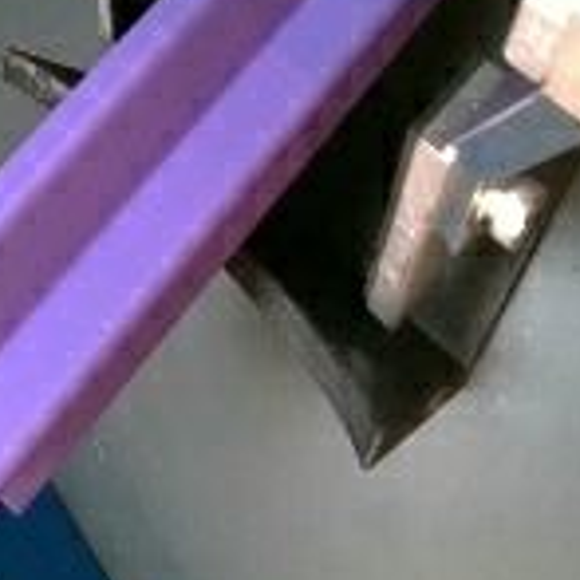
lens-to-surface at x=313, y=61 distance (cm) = 13.0
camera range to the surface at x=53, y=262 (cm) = 11.2
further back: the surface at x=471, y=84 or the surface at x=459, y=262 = surface at x=459, y=262
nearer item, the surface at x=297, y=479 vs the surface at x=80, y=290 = surface at x=80, y=290
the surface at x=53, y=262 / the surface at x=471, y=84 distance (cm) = 7.8
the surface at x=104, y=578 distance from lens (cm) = 24.0
